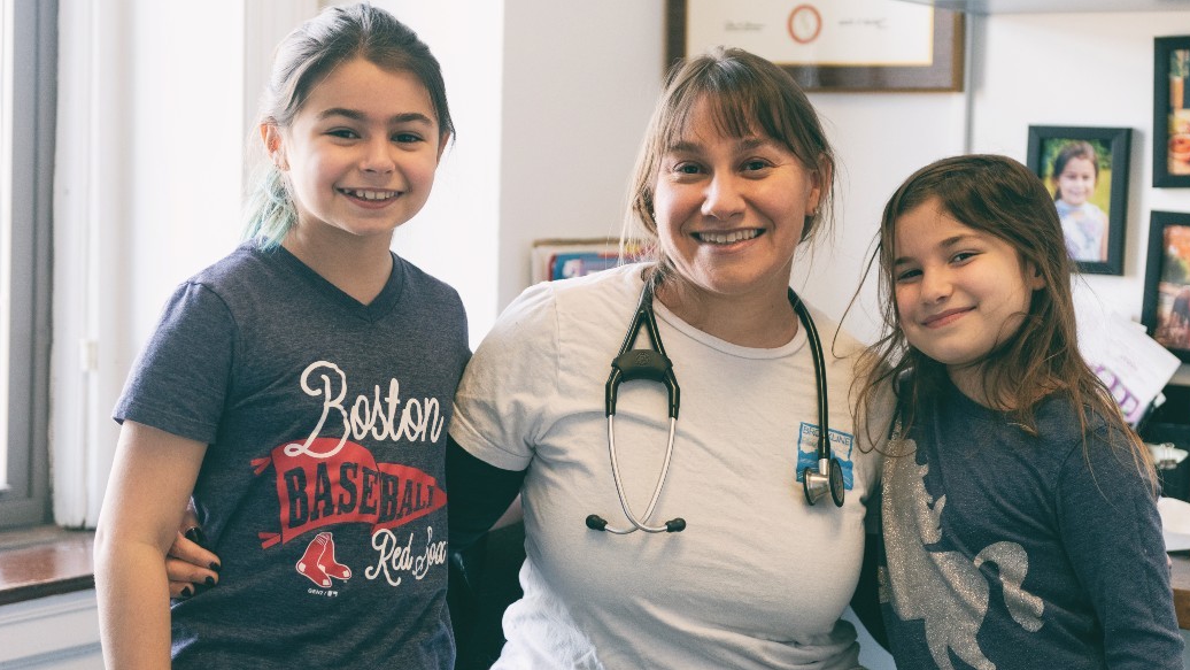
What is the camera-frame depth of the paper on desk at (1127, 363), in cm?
216.2
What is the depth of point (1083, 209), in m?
2.221
